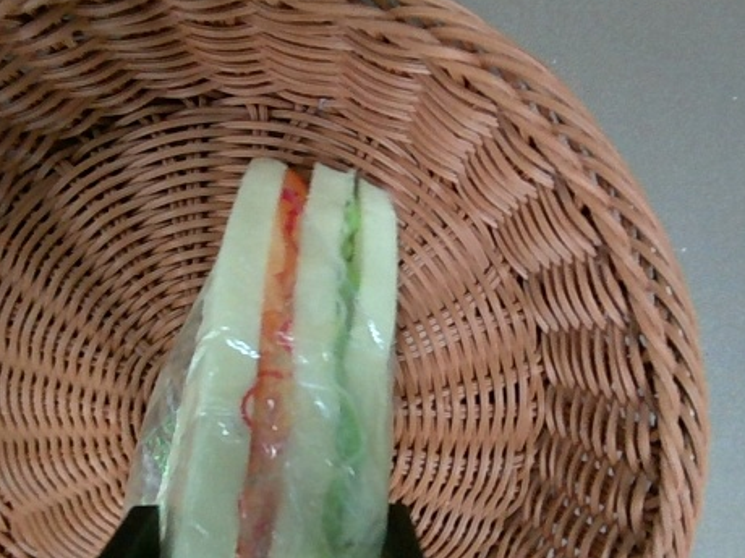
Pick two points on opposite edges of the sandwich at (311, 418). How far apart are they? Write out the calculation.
Real size ~ 5.0 cm
Edge pixels: (180, 405), (391, 426)
Size in pixels = sqrt((391 - 180)**2 + (426 - 405)**2) = 212 px
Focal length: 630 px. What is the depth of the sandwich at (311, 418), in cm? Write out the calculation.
Distance = focal length * real size / size in pixels = 630 * 5.0 / 212 = 14.9 cm
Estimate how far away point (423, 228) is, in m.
0.206
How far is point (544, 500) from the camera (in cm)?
21.6
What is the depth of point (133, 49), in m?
0.178
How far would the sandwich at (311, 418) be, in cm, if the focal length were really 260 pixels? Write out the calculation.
Distance = focal length * real size / size in pixels = 260 * 5.0 / 212 = 6.1 cm
